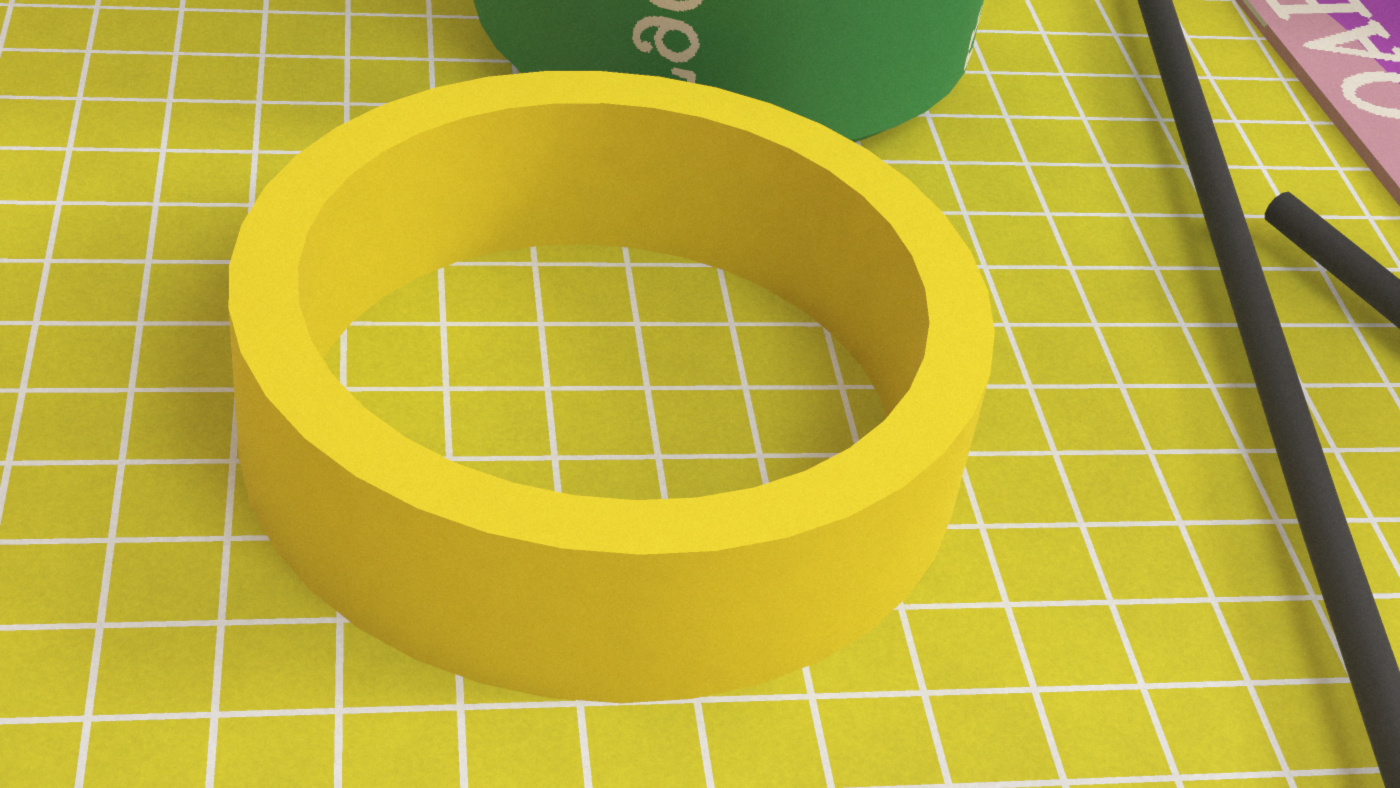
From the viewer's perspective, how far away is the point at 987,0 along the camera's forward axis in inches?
13.60

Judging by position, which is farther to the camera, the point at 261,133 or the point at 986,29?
the point at 986,29

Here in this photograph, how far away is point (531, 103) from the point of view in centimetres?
26.2

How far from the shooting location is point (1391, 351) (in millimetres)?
281

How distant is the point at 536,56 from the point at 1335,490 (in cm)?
13.2

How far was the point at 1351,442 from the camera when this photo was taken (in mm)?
265

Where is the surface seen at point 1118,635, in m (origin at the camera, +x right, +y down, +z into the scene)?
(0.050, 0.029, 0.234)

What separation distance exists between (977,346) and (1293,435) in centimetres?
4.9

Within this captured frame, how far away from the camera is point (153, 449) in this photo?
24.0 centimetres

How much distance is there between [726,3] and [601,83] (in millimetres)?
23

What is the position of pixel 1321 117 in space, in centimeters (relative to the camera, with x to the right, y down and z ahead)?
(10.4, -4.6, 32.8)

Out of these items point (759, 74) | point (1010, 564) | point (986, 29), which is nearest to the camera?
point (1010, 564)

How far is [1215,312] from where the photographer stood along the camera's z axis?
0.932 feet

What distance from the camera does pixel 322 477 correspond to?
0.211 m

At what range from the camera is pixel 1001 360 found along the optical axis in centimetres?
27.0

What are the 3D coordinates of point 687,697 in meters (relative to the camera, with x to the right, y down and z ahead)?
(-0.001, 0.034, 0.219)

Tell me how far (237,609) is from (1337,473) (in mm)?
143

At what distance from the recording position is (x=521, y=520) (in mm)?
204

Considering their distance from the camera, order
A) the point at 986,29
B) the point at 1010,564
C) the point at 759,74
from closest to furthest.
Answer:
the point at 1010,564
the point at 759,74
the point at 986,29

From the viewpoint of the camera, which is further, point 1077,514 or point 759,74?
point 759,74

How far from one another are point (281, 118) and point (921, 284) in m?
0.109

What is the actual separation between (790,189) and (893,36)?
3.8 cm
